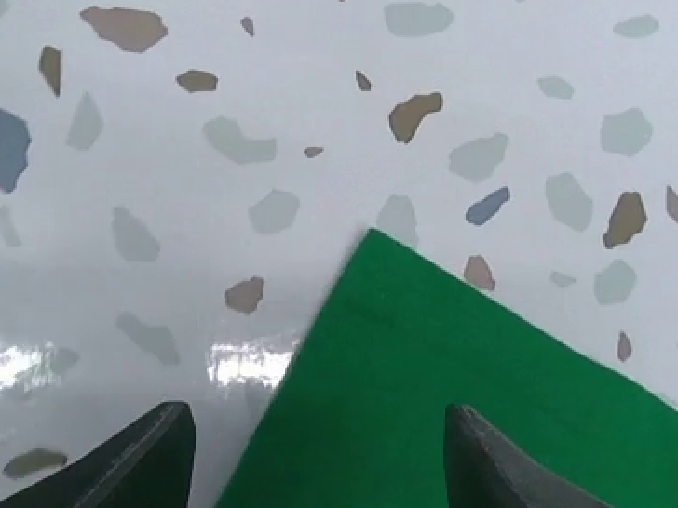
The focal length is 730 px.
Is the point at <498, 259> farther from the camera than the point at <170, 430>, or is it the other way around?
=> the point at <498, 259>
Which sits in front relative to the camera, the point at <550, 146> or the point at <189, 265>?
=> the point at <189, 265>
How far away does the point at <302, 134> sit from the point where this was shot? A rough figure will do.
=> 20 cm
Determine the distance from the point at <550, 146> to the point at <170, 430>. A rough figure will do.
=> 14 cm
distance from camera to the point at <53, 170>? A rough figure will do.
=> 18 cm
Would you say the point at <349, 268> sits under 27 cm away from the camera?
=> yes
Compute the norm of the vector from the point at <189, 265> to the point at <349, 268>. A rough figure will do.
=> 4 cm
